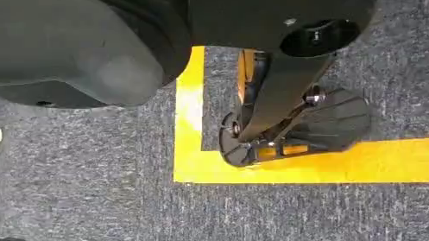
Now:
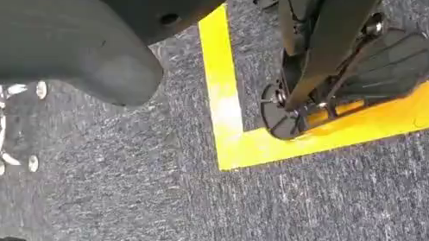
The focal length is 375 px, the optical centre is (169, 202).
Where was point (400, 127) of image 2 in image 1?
[334, 177]
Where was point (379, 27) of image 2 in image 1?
[316, 98]
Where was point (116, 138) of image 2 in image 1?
[82, 129]
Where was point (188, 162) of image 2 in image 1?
[146, 168]
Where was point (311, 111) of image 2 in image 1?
[262, 146]
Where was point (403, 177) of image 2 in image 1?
[329, 221]
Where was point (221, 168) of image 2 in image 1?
[175, 179]
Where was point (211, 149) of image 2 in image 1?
[169, 159]
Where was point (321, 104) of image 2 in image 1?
[270, 143]
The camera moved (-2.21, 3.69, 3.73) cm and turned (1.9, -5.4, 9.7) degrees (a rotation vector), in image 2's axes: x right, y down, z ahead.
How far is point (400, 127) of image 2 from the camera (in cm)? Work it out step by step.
Match in image 1: (334, 177)
Lens distortion: small
With the camera's turn undone = (334, 177) rotated by (-1.9, 5.4, -9.7) degrees = (371, 157)
Disparity in y = 157 - 127 = 30 px
Pixels from centre = 157 - 202 = -45 px
Depth = (focal length * move down - pixels from centre * move ahead) / disparity = (375 * 3.69 - (-45) * 3.73) / 30 = (1383.75 - (-167.85)) / 30 = 1551.6 / 30 = 51.7 cm
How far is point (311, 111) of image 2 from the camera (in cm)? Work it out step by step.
Match in image 1: (262, 146)
Lens distortion: small
With the camera's turn undone = (262, 146) rotated by (-1.9, 5.4, -9.7) degrees = (290, 139)
Disparity in y = 139 - 111 = 28 px
Pixels from centre = 139 - 202 = -63 px
Depth = (focal length * move down - pixels from centre * move ahead) / disparity = (375 * 3.69 - (-63) * 3.73) / 28 = (1383.75 - (-234.99)) / 28 = 1618.74 / 28 = 57.8 cm
